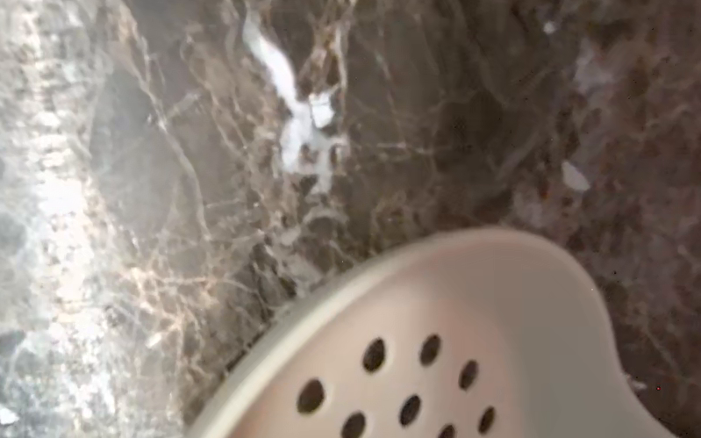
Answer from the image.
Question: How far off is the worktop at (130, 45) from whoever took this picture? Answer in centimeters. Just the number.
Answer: 10.4

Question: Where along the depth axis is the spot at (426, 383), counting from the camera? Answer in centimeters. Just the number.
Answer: 10.4

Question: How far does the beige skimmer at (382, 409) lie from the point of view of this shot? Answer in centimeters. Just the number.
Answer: 9.7

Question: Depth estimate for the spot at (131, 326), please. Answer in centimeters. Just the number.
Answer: 11.3

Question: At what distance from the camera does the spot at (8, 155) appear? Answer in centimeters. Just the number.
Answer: 10.4

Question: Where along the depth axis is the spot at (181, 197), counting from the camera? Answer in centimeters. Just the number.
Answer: 11.0

